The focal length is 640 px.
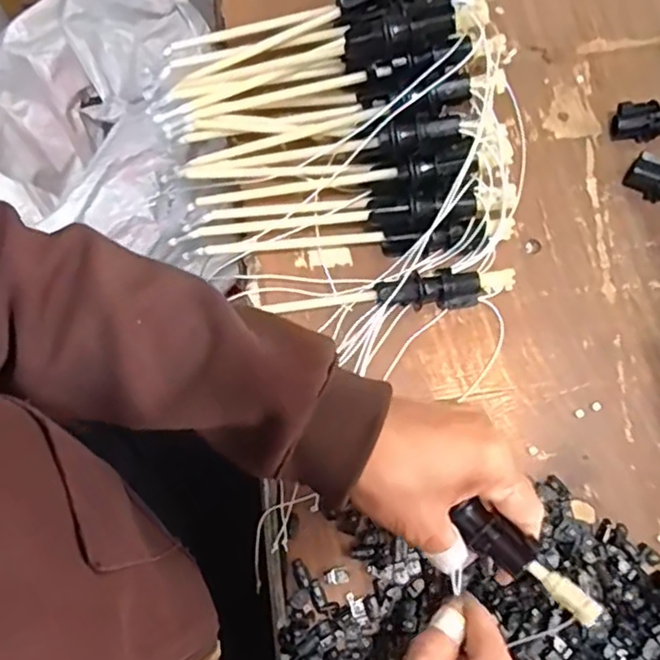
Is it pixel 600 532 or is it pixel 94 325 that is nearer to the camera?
pixel 94 325

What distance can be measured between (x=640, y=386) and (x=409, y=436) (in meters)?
0.22

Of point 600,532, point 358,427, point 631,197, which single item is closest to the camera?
point 358,427

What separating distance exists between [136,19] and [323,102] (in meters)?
0.45

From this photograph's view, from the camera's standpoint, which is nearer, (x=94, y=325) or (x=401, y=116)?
(x=94, y=325)

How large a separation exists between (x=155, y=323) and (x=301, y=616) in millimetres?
211

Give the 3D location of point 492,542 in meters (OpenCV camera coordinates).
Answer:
(0.077, 0.101, 0.295)

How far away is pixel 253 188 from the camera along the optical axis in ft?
1.41

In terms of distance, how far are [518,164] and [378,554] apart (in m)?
0.28

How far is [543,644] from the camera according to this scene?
368mm

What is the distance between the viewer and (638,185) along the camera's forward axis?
0.44 meters

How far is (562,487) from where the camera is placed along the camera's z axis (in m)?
0.40

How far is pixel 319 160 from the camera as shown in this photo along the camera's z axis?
42.4 cm

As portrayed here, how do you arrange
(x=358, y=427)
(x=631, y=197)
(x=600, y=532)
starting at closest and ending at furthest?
(x=358, y=427) < (x=600, y=532) < (x=631, y=197)

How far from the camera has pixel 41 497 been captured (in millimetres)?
225

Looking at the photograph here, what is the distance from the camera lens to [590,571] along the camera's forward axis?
0.38 metres

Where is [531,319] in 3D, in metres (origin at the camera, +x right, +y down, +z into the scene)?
(0.134, -0.006, 0.426)

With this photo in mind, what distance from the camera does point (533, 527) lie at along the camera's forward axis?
30.1 cm

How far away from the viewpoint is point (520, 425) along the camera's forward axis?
1.349 feet

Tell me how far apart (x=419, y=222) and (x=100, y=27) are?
22.84 inches

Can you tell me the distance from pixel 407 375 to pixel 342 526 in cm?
10.5

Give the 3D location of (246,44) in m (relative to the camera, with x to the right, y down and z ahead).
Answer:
(-0.056, -0.192, 0.452)

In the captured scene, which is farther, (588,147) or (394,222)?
(588,147)
